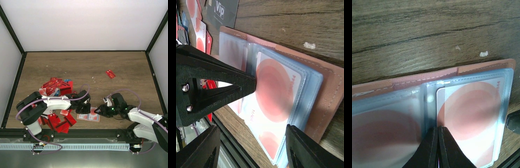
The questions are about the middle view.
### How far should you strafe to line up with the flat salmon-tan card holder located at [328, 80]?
46 mm to the right.

